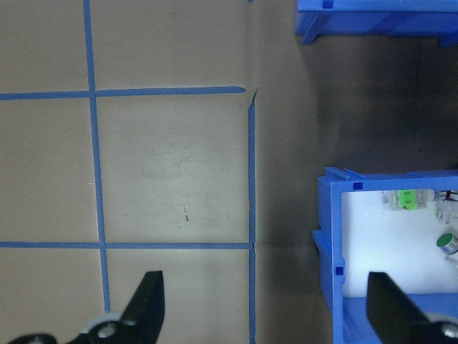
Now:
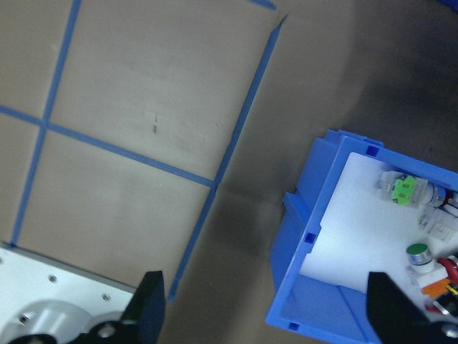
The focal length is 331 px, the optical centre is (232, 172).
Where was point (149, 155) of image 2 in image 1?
[189, 240]
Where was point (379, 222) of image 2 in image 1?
[403, 227]
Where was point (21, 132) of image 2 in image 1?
[87, 259]
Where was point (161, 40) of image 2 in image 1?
[168, 149]
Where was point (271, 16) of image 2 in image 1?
[244, 97]
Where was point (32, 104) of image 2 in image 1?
[89, 234]
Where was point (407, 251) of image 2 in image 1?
[438, 245]
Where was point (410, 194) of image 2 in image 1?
[414, 198]
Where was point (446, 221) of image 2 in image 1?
[456, 208]
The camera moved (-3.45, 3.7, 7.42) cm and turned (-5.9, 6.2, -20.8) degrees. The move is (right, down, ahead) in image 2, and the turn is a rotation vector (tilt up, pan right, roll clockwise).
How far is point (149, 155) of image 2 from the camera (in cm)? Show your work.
Match in image 1: (189, 240)
Lens distortion: small
With the camera's turn undone = (189, 240) rotated by (5.9, -6.2, 20.8) degrees = (138, 181)
Shift in y = 181 - 155 = 26 px
Pixels from centre = 181 - 172 = 9 px
Depth = (focal length * move down - pixels from centre * move ahead) / shift = (331 * 3.7 - 9 * 7.42) / 26 = (1224.7 - 66.78) / 26 = 1157.92 / 26 = 44.5 cm
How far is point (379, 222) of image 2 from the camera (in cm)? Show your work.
Match in image 1: (403, 227)
Lens distortion: small
With the camera's turn undone = (403, 227) rotated by (5.9, -6.2, 20.8) degrees = (335, 239)
Shift in x = 335 - 379 = -44 px
Pixels from centre = 335 - 232 = 103 px
Depth = (focal length * move right - pixels from centre * move ahead) / shift = (331 * (-3.45) - 103 * 7.42) / (-44) = (-1141.95 - 764.26) / (-44) = -1906.21 / (-44) = 43.3 cm
